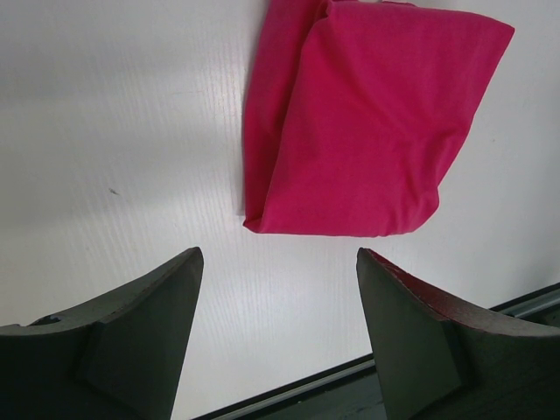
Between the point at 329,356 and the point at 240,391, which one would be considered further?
the point at 329,356

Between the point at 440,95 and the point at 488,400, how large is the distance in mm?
248

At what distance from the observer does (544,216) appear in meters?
0.462

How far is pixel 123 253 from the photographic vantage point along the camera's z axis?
27.3cm

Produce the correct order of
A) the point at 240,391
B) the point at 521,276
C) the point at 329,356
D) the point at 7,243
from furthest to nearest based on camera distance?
the point at 521,276, the point at 329,356, the point at 240,391, the point at 7,243

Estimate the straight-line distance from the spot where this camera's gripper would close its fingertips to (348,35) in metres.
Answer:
0.145

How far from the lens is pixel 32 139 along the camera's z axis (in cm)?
22.2

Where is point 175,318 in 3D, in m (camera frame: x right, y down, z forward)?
(-0.036, 0.035, 0.115)

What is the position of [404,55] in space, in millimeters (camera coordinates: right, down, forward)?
(82, -108, 229)

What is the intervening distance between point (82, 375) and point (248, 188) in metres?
0.225

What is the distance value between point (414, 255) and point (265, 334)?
19.1cm

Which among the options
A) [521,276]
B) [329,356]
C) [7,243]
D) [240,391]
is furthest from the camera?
[521,276]

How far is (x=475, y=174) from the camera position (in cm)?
38.1

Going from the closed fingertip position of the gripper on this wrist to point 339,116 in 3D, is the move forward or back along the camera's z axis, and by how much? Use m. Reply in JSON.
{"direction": "forward", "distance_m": 0.093}

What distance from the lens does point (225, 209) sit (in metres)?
0.289

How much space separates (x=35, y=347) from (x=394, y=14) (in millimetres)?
245

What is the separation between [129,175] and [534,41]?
401mm

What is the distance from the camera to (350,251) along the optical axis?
1.175 ft

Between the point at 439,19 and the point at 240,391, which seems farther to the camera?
the point at 240,391

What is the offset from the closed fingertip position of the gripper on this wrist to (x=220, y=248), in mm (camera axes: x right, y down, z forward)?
(-53, 12, 152)

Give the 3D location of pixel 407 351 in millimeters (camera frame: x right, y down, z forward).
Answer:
(34, 37, 92)

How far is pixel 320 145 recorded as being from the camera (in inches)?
9.60

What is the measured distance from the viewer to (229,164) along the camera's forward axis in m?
0.275

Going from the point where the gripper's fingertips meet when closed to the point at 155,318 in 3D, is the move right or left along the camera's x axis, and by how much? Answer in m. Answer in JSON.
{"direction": "left", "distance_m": 0.035}

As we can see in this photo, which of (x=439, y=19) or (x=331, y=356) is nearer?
(x=439, y=19)

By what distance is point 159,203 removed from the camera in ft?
0.878

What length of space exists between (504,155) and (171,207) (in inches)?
14.35
